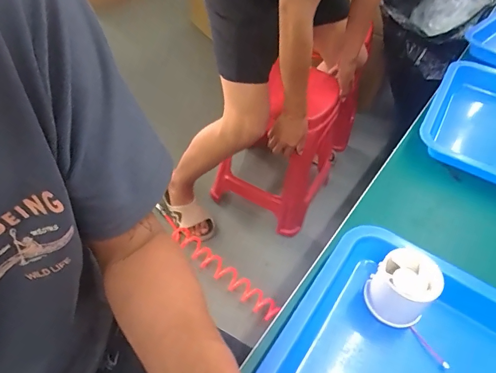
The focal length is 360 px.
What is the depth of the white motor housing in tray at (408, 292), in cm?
33.9
